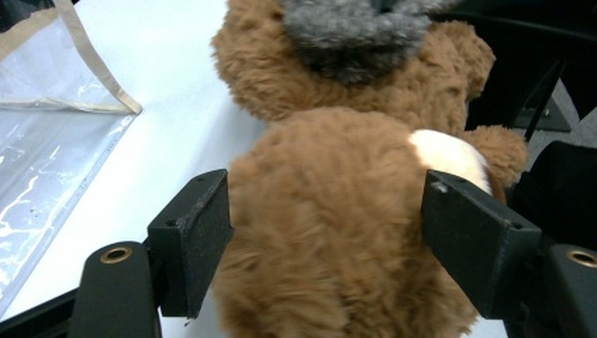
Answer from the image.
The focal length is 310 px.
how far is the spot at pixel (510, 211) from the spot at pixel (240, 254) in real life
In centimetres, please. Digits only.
8.4

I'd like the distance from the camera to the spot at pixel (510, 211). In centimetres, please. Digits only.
7.0

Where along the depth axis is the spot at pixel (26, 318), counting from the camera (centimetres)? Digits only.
5.5

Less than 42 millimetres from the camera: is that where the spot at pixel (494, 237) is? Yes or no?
No

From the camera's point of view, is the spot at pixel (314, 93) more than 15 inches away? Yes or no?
No

